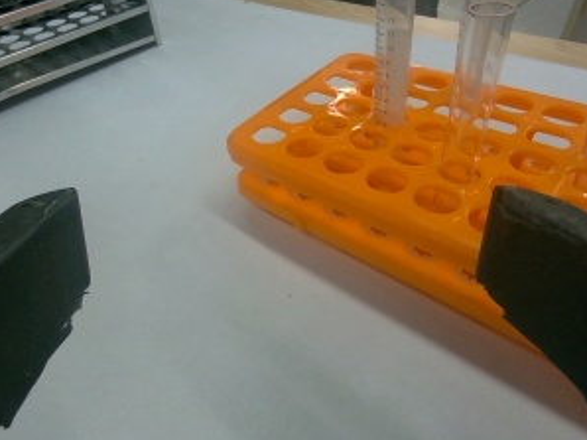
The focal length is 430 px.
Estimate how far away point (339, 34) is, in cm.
42.7
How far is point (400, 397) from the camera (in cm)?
16.5
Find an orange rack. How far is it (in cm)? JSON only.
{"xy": [339, 174], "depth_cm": 19.1}
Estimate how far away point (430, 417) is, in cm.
15.9
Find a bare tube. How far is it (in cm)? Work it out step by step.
Pixel: (394, 2)
Opposite edges: (377, 48), (411, 49)
Span in pixels = sqrt((411 - 377)^2 + (49 - 48)^2) = 34 px
True span ≈ 1.5 cm
Depth = focal length * true span / span in pixels = 430 * 1.5 / 34 = 19.0 cm
